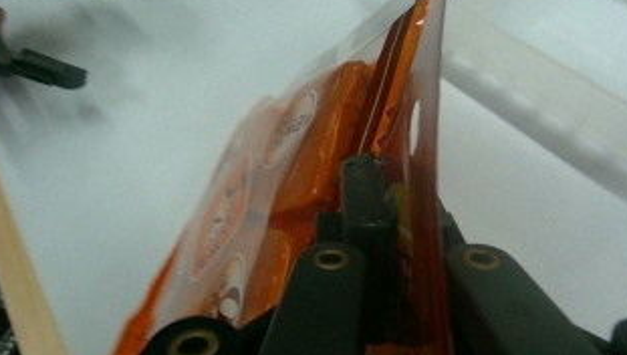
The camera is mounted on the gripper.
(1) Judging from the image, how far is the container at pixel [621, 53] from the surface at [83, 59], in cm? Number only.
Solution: 41.5
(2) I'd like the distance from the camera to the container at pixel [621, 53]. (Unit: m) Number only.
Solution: 0.282
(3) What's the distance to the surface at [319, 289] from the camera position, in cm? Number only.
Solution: 6.6
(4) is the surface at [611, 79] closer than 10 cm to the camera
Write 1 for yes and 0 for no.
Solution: 0
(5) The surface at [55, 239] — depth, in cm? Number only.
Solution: 30.0
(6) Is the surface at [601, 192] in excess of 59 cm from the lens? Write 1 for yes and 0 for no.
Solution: 0
